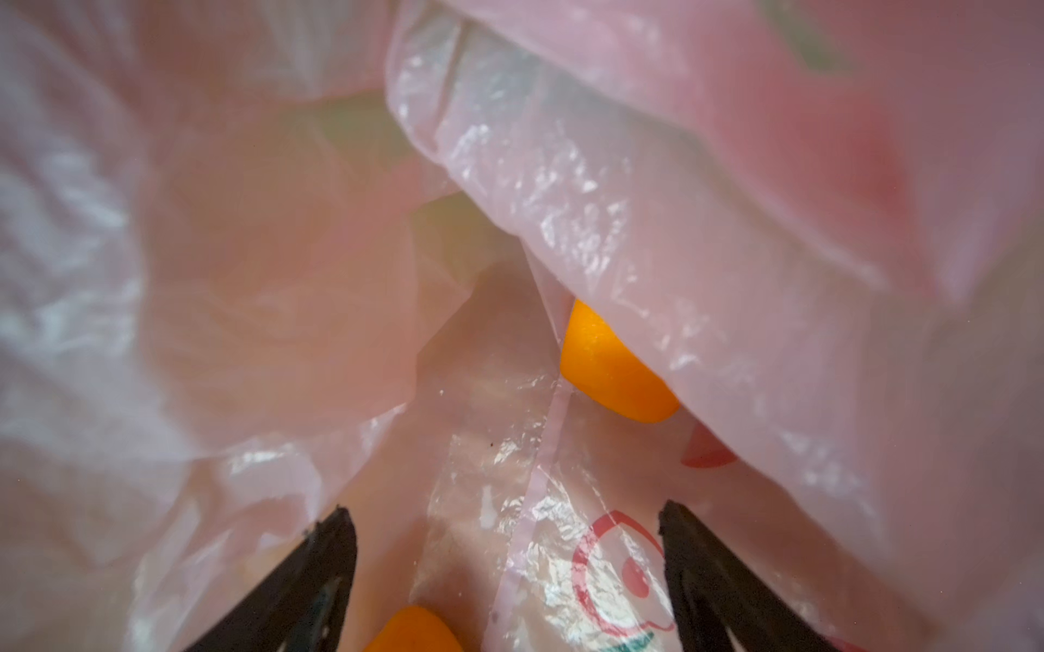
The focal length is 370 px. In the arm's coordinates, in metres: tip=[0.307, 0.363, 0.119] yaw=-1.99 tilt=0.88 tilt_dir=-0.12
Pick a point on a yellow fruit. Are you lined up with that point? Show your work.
Yellow fruit: at (415, 630)
Going straight down, the gripper lands at: (572, 493)
Gap right in the picture ≈ -0.064 m
Gap up in the picture ≈ -0.048 m
Picture right, in the arm's axes = (cos(yaw), sin(yaw)) = (cos(-1.99), sin(-1.99)) = (-0.407, -0.913)
Picture up, in the arm's axes = (-sin(yaw), cos(yaw)) = (0.913, -0.407)
Move = gap right × picture right + gap up × picture up = -0.064 × (-0.407, -0.913) + (-0.048) × (0.913, -0.407) = (-0.018, 0.078) m
New position = tip + move = (0.307, 0.363) + (-0.018, 0.078) = (0.289, 0.441) m
Length of the move = √((-0.018)² + 0.078²) = 0.080 m
Lined up (within 0.02 m)? 0.080 ≥ 0.02, so no
